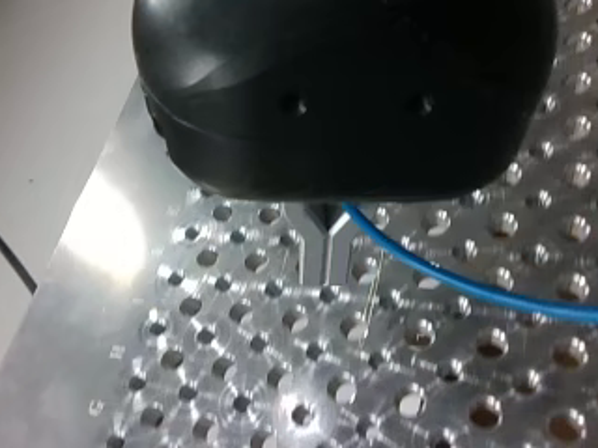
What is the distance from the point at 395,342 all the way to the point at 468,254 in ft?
0.120

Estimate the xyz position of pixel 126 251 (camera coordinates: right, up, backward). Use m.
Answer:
(-0.069, -0.011, -0.224)

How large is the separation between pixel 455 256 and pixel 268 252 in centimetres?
6.5

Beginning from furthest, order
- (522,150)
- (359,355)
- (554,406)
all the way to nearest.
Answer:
(522,150) > (359,355) > (554,406)

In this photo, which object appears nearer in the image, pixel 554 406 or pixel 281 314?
pixel 554 406

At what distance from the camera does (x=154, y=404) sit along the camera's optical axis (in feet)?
0.610

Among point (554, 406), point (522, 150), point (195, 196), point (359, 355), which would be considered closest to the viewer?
point (554, 406)

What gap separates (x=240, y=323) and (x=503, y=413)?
0.282 feet

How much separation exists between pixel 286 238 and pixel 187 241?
0.133ft

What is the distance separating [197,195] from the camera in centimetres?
22.8

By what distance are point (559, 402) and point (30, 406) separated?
0.173 meters

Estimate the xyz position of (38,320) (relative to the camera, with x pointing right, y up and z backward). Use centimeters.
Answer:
(-10.2, -3.8, -21.9)

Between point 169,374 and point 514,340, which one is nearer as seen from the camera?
point 514,340

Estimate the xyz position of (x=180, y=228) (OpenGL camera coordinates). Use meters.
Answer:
(-0.047, -0.002, -0.222)

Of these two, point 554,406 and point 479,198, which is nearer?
point 554,406

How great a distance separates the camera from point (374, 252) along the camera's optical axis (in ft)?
0.626

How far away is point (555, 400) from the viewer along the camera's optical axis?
0.500ft

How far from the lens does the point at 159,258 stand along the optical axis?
21.7 cm

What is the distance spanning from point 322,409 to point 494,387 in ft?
0.162

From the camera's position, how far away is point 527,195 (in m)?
0.185

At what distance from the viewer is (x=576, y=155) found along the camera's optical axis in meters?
0.188

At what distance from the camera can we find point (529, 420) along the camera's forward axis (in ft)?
0.497

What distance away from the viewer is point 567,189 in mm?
183
